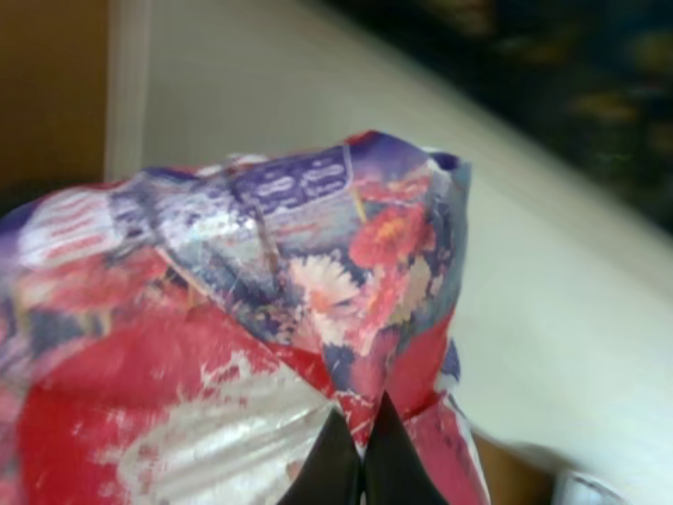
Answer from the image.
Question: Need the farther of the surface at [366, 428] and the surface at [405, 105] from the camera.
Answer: the surface at [405, 105]

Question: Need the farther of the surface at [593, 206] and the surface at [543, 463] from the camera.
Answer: the surface at [543, 463]

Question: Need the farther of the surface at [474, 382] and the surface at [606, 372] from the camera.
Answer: the surface at [474, 382]

